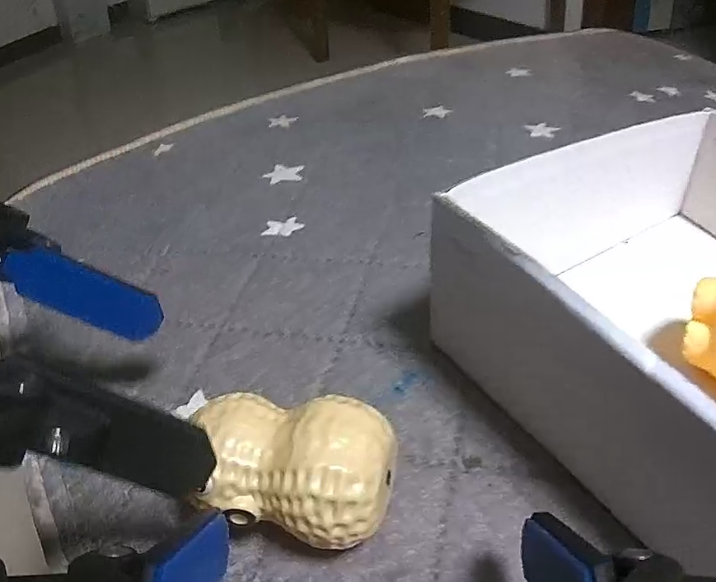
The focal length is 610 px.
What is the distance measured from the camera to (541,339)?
0.580 ft

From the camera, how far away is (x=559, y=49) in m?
0.573

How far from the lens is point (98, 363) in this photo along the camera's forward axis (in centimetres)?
25.1

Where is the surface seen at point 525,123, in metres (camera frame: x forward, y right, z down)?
(0.417, 0.118, -0.123)

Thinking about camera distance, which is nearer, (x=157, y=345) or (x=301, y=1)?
(x=157, y=345)

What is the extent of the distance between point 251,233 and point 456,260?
0.148 meters

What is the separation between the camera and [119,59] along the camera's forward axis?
3.109 metres

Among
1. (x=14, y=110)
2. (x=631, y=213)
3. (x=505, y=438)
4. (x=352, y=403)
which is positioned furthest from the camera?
(x=14, y=110)

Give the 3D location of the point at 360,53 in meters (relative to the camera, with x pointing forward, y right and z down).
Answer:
(2.708, 0.007, -1.113)

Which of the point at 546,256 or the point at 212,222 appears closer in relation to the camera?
the point at 546,256

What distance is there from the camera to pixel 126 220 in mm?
343

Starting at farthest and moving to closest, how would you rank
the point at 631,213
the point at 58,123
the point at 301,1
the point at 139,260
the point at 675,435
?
the point at 301,1 > the point at 58,123 > the point at 139,260 > the point at 631,213 > the point at 675,435

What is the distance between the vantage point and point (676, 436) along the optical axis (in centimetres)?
13.8

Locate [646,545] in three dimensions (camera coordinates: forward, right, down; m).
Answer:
(0.164, 0.091, 0.077)

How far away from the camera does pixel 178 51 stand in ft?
10.018

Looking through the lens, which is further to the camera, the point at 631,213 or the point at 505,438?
the point at 631,213

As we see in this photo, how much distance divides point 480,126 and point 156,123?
2096mm

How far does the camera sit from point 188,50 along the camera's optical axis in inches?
119.83

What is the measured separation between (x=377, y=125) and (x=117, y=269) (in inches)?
8.13

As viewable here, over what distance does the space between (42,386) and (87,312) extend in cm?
7.7

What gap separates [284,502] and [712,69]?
64.1cm

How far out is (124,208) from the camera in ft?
1.170

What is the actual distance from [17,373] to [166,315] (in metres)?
0.162
